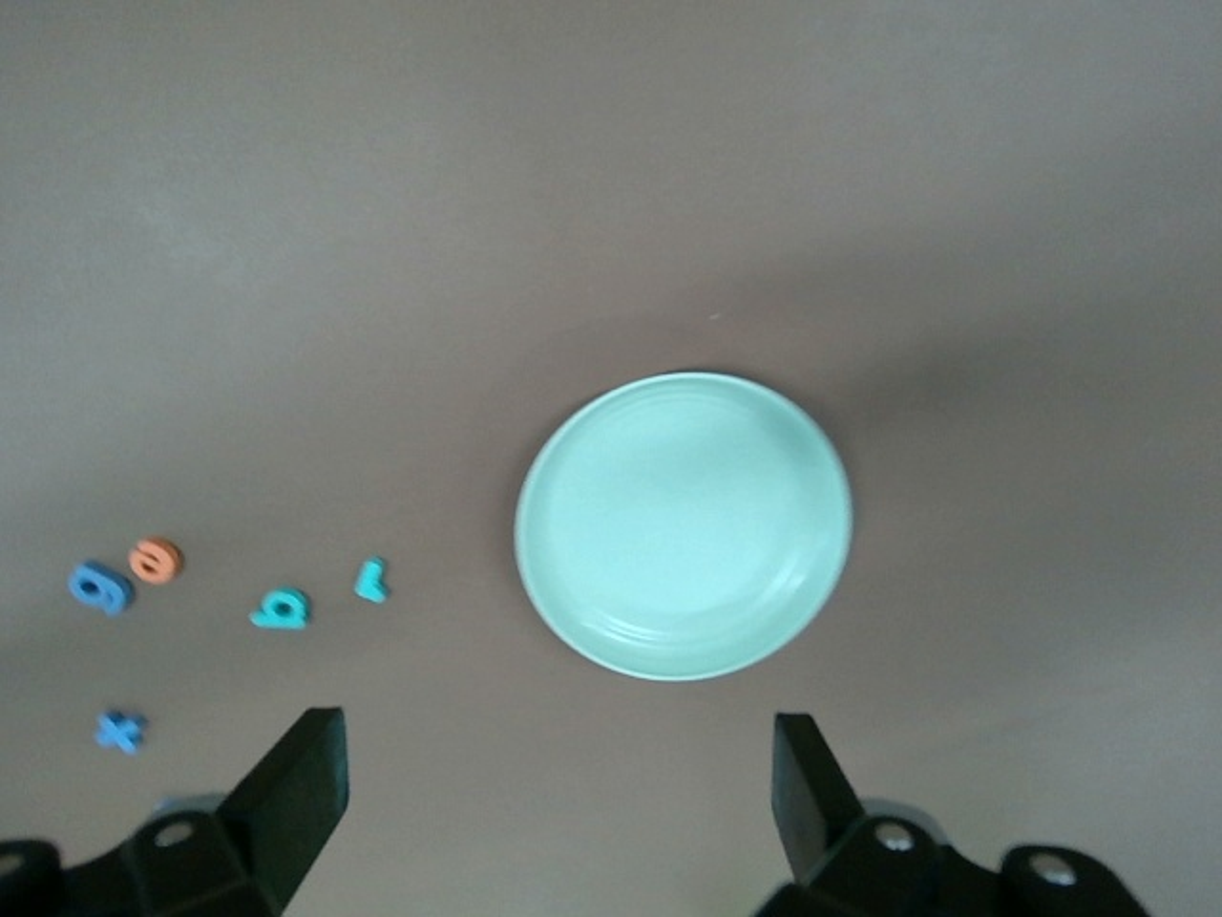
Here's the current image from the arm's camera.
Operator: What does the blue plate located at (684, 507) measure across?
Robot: 20.0 cm
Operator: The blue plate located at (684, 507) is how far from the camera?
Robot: 45.8 cm
